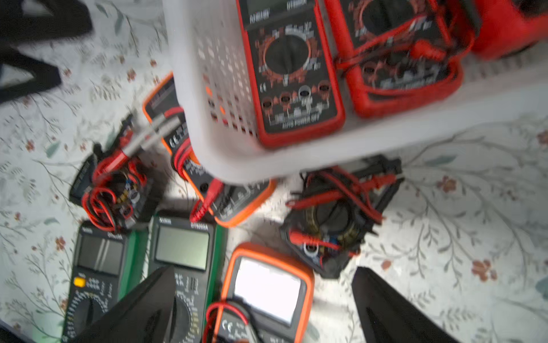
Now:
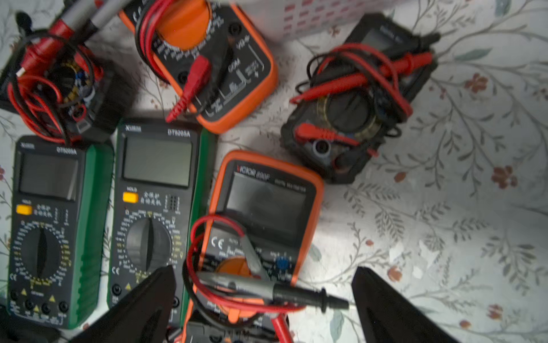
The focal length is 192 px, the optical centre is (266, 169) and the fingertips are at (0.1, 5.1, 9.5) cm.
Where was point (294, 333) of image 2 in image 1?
out of view
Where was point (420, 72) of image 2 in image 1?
[390, 185]
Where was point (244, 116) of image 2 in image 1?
[250, 214]
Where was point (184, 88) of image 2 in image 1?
[204, 200]
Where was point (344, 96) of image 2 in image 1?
[328, 204]
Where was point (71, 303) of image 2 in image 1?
out of view
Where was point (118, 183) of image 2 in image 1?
[151, 262]
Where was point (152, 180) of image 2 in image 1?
[177, 262]
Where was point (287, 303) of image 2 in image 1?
out of view
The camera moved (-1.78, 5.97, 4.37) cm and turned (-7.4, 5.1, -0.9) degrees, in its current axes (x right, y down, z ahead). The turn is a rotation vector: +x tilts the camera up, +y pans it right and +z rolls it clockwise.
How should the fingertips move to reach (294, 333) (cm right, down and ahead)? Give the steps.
In image 1: out of view, so can't triangulate
Estimated depth ≈ 18.3 cm
Right of the camera ≈ 2.8 cm
Down from the camera ≈ 14.6 cm
From the fingertips = (right, down, depth) − fingertips = (2.8, 14.6, 18.3) − (0.1, 5.1, 9.5) = (2.7, 9.5, 8.8) cm
If I closed now, would that point be between the fingertips? no
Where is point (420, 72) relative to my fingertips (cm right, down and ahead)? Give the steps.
In image 1: (390, 185)
Lens distortion: small, but non-square pixels can throw off triangulation
Estimated depth ≈ 14.2 cm
Right of the camera ≈ 11.5 cm
Down from the camera ≈ -6.7 cm
From the fingertips = (right, down, depth) − fingertips = (11.5, -6.7, 14.2) − (0.1, 5.1, 9.5) = (11.4, -11.8, 4.7) cm
If I closed now, would that point be between the fingertips? no
